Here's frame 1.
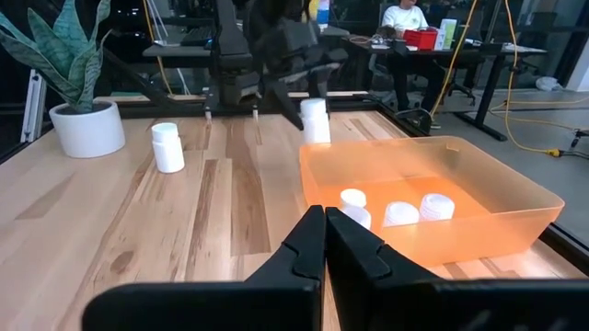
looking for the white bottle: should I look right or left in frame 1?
left

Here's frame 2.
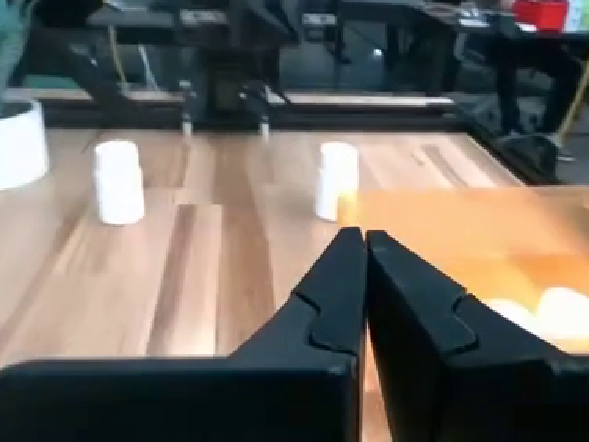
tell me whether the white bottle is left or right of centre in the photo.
left

